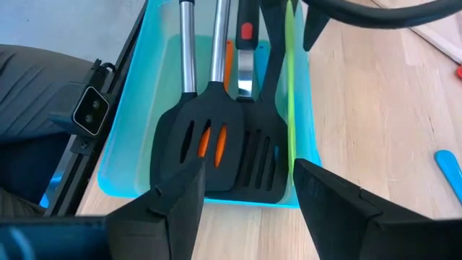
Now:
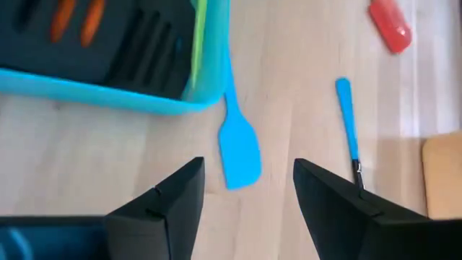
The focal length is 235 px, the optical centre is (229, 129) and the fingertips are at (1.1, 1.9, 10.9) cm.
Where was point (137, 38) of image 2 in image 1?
[247, 152]
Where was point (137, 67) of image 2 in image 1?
[250, 174]
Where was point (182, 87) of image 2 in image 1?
[284, 189]
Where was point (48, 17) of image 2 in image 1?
[195, 151]
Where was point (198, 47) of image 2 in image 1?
[293, 152]
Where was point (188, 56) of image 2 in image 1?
[285, 161]
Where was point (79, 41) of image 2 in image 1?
[213, 163]
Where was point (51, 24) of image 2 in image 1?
[197, 155]
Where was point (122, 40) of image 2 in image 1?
[238, 157]
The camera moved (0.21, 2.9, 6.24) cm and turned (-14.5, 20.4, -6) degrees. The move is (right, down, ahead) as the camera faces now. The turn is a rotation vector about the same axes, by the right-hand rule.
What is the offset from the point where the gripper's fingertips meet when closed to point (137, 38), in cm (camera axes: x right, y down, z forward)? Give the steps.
Same point in image 1: (247, 152)
Lens distortion: small
Without the rotation = (247, 152) rotated by (14.5, -20.4, 6) degrees = (162, 89)
Parallax in y = 89 - 38 = 51 px
Pixels from centre = 89 - 129 = -40 px
Depth = (focal length · move down - pixels from centre · move ahead) / parallax = (235 · 2.9 - (-40) · 6.24) / 51 = (681.5 - (-249.6)) / 51 = 931.1 / 51 = 18.3 cm
Right of the camera = (x - centre x) · depth / focal length = (137 - 229) · 18.3 / 235 = -7.2 cm
Down from the camera = (y - centre y) · depth / focal length = (38 - 129) · 18.3 / 235 = -7.1 cm
Offset = (right, down, depth) - fingertips = (-7.2, -7.1, 18.3) - (1.1, 1.9, 10.9) = (-8.3, -9.0, 7.4) cm
Between the fingers? no
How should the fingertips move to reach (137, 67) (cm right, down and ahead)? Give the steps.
Same point in image 1: (250, 174)
Lens distortion: small
Without the rotation = (250, 174) rotated by (14.5, -20.4, 6) degrees = (163, 111)
Parallax in y = 111 - 67 = 44 px
Pixels from centre = 111 - 129 = -18 px
Depth = (focal length · move down - pixels from centre · move ahead) / parallax = (235 · 2.9 - (-18) · 6.24) / 44 = (681.5 - (-112.32)) / 44 = 793.82 / 44 = 18.0 cm
Right of the camera = (x - centre x) · depth / focal length = (137 - 229) · 18.0 / 235 = -7.0 cm
Down from the camera = (y - centre y) · depth / focal length = (67 - 129) · 18.0 / 235 = -4.7 cm
Offset = (right, down, depth) - fingertips = (-7.0, -4.7, 18.0) - (1.1, 1.9, 10.9) = (-8.1, -6.6, 7.1) cm
Between the fingers? no
